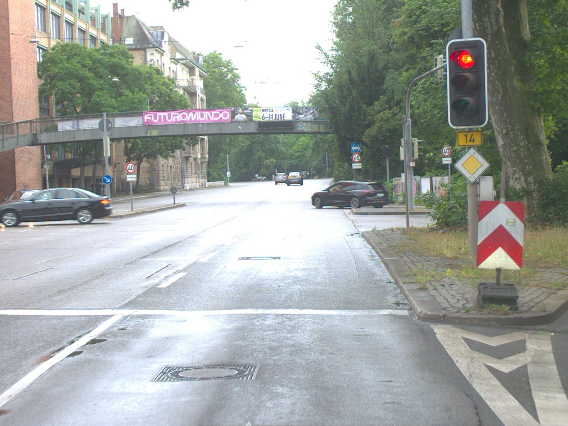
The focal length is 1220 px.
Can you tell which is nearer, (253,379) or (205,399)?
(205,399)

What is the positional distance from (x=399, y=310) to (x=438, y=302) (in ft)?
1.51

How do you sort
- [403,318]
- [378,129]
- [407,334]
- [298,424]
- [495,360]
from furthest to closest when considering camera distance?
[378,129] → [403,318] → [407,334] → [495,360] → [298,424]

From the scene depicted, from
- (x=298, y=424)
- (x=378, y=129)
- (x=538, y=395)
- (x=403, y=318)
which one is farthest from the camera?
(x=378, y=129)

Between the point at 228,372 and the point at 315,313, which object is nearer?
the point at 228,372

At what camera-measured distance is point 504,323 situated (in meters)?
12.7

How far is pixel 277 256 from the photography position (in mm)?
24107

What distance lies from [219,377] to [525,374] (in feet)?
8.24

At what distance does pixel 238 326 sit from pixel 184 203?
192 ft

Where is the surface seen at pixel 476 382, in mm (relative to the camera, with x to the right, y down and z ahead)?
(1474, 1288, 9337)

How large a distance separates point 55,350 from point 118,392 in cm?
240

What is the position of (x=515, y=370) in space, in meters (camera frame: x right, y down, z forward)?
(1.91, 1.28, 10.05)

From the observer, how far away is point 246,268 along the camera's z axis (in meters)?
21.1

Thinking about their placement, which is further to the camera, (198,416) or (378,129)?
(378,129)

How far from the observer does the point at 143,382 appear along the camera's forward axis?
922 cm

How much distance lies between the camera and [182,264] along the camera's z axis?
22203 mm

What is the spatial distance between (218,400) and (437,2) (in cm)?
5930

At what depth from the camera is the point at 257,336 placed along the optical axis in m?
11.8

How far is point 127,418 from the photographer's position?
8.01 m

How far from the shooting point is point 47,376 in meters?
9.42

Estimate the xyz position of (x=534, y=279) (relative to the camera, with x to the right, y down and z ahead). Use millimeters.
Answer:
(3422, 901, 16666)

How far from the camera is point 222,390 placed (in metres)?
8.69

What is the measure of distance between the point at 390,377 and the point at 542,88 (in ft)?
76.4
